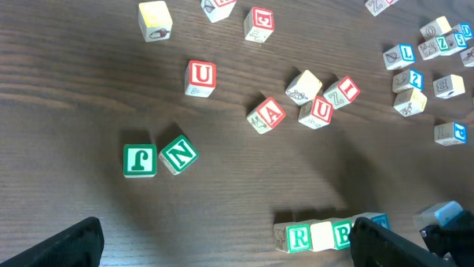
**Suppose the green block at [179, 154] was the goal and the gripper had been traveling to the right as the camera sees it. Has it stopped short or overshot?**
overshot

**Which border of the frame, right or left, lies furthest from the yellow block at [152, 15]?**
right

